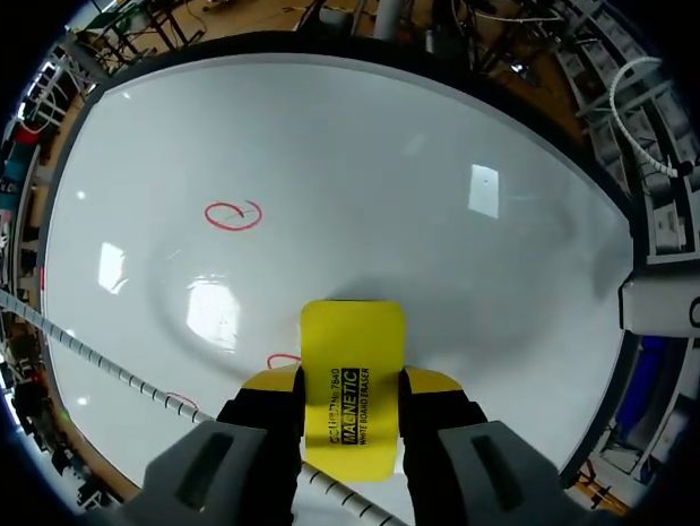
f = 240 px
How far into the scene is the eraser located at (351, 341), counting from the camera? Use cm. 9.7 centimeters
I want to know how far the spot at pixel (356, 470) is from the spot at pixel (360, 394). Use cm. 4.6 centimeters
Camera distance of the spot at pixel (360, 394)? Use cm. 9.1 centimeters
